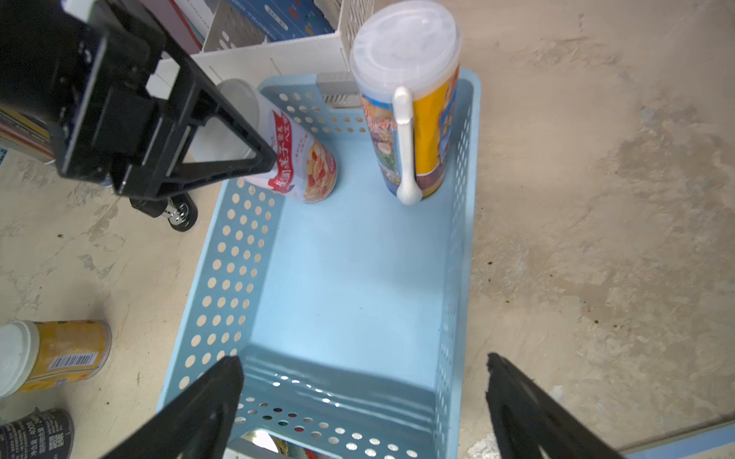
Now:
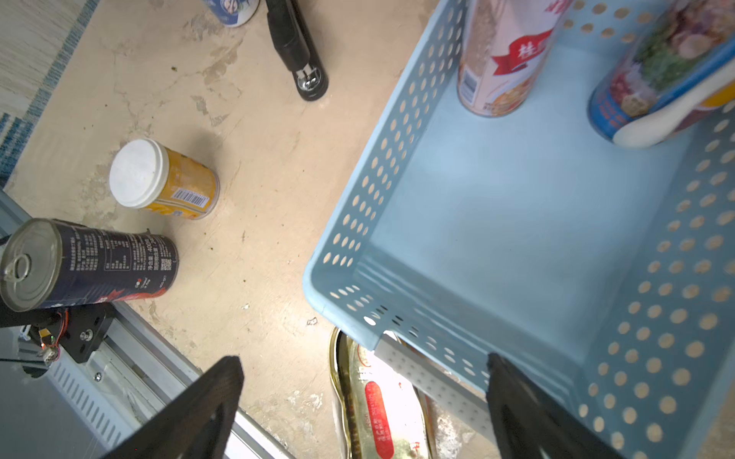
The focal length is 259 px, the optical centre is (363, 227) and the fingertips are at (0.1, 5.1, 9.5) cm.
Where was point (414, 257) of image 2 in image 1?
[290, 343]
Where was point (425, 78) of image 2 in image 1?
[247, 200]
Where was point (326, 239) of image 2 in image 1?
[173, 367]
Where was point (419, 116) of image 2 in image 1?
[260, 225]
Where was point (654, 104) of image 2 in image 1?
[399, 177]
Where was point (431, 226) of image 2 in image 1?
[298, 309]
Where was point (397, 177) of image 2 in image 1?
[260, 277]
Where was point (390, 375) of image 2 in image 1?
out of view
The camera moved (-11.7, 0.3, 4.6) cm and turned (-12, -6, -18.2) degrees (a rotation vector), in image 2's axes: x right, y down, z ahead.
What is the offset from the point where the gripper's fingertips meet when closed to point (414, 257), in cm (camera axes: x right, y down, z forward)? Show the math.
Same point in image 1: (290, 343)
Lens distortion: small
Corrected for the turn = (290, 343) rotated by (12, 6, 18.2) degrees = (300, 260)
Disparity in x = 300 - 414 = -114 px
Pixels from centre = 300 - 363 = -63 px
Depth = (focal length * move right - pixels from centre * move ahead) / disparity = (259 * (-11.7) - (-63) * 4.6) / (-114) = (-3030.3 - (-289.8)) / (-114) = -2740.5 / (-114) = 24.0 cm
Right of the camera ~ 4.7 cm
Down from the camera ~ 2.6 cm
From the fingertips = (right, down, depth) - fingertips = (4.7, 2.6, 24.0) - (0.1, 5.1, 9.5) = (4.6, -2.5, 14.5) cm
Is that point where the fingertips would close? no
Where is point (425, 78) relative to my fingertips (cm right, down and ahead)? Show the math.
Same point in image 1: (247, 200)
Lens distortion: small
Corrected for the turn = (247, 200) rotated by (12, 6, 18.2) degrees = (295, 114)
Disparity in x = 295 - 425 = -130 px
Pixels from centre = 295 - 363 = -68 px
Depth = (focal length * move right - pixels from centre * move ahead) / disparity = (259 * (-11.7) - (-68) * 4.6) / (-130) = (-3030.3 - (-312.8)) / (-130) = -2717.5 / (-130) = 20.9 cm
Right of the camera ~ 5.0 cm
Down from the camera ~ -11.3 cm
From the fingertips = (right, down, depth) - fingertips = (5.0, -11.3, 20.9) - (0.1, 5.1, 9.5) = (4.9, -16.4, 11.4) cm
Is that point where the fingertips would close? no
